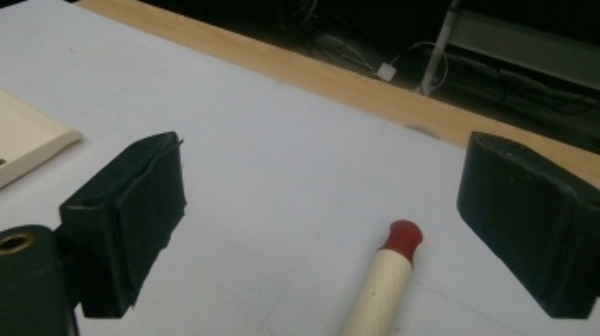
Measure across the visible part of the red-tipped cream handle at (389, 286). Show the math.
Real size: about 2.2 cm
Edges: (365, 278), (403, 292)
Apparent size = sqrt((403 - 365)^2 + (292 - 278)^2) = 40 px
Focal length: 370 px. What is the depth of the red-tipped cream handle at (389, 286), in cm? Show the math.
Distance from the camera = focal length * real size / apparent size = 370 * 2.2 / 40 = 20.4 cm
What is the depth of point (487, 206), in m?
0.087
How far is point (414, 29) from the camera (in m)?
1.623
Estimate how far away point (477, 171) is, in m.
0.090
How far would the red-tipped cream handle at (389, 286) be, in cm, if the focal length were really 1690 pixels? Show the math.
Distance from the camera = focal length * real size / apparent size = 1690 * 2.2 / 40 = 93.0 cm
